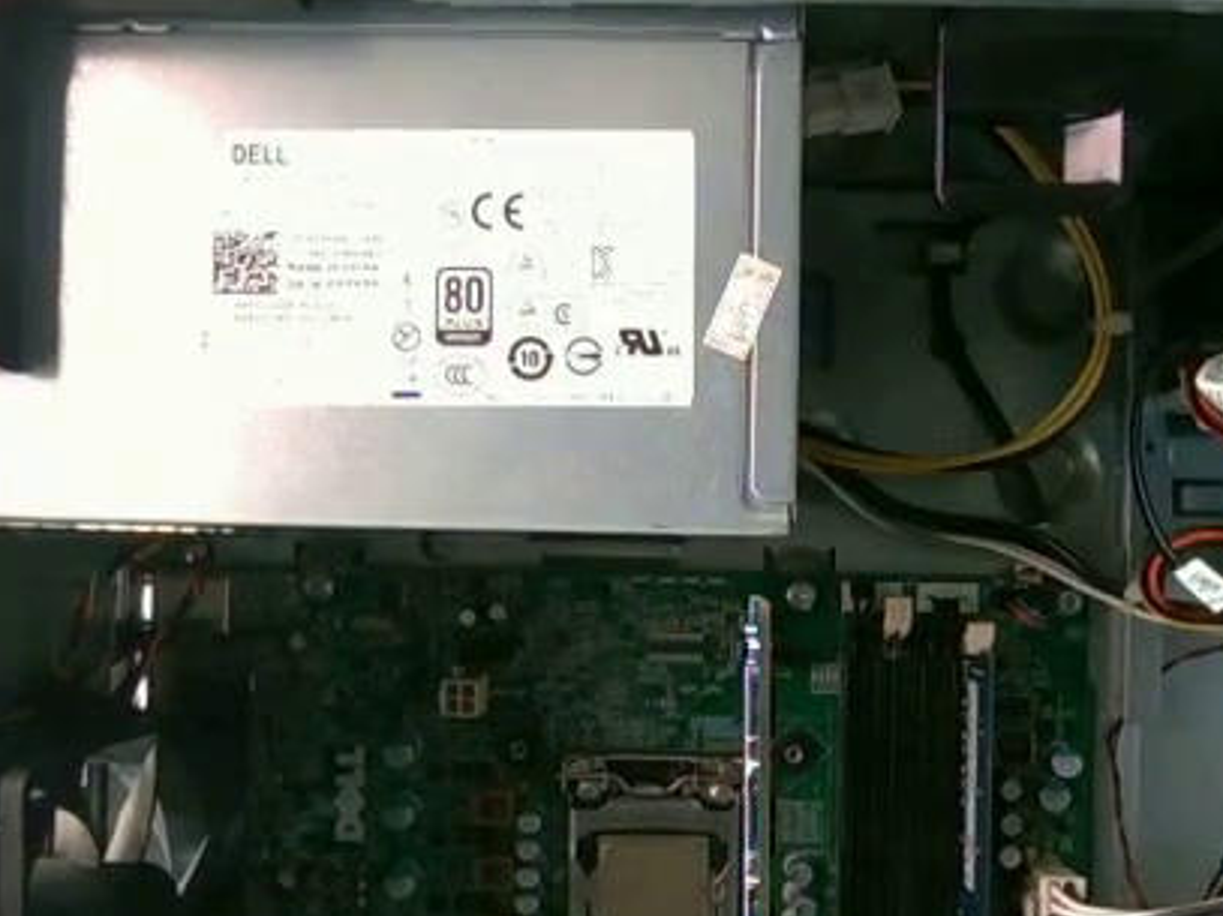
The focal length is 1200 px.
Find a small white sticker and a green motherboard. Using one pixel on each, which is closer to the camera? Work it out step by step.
Small white sticker: at (755, 277), depth: about 18.2 cm
Green motherboard: at (500, 755), depth: about 32.4 cm
Depths: 18.2 < 32.4
Answer: small white sticker
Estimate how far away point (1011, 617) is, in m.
0.321
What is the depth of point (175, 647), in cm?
28.8
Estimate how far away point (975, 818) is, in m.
0.302
